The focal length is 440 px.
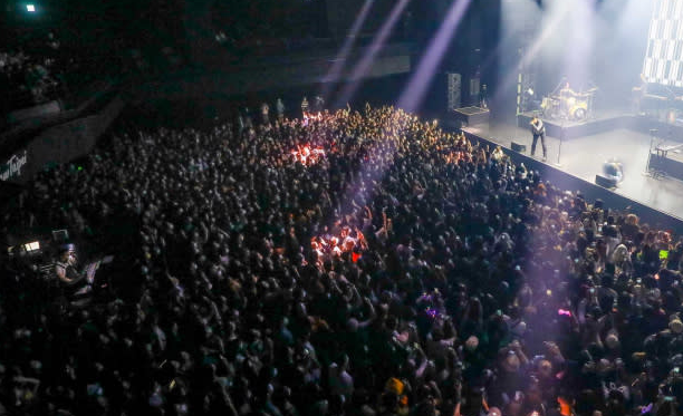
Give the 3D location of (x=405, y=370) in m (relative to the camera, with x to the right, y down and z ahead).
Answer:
(0.66, 1.65, 4.53)

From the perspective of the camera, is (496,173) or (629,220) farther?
(496,173)

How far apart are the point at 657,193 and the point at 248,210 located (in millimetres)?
9703

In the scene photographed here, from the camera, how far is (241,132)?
1384 cm

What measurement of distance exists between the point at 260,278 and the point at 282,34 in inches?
628

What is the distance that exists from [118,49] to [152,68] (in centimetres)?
160

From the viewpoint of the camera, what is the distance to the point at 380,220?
802 centimetres

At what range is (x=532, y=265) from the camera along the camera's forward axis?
6193mm

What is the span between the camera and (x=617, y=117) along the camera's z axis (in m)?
15.8

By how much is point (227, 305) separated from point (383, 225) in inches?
120

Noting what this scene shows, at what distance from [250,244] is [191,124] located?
11242 mm

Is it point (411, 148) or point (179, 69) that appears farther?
point (179, 69)

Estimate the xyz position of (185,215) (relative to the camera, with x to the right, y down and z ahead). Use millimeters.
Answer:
(-2745, 128, 8165)

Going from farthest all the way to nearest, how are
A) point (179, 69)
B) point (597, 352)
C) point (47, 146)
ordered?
point (179, 69) → point (47, 146) → point (597, 352)

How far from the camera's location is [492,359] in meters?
4.86

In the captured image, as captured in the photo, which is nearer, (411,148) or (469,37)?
(411,148)

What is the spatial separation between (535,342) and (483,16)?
16.2m

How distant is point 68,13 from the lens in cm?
1696

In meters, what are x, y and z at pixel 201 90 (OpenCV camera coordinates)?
(-5.02, -4.26, 16.35)

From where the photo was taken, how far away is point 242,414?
4.18 m

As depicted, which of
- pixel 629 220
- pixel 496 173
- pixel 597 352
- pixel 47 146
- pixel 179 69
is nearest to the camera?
pixel 597 352

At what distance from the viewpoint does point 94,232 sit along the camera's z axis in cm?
862

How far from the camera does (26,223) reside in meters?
8.58
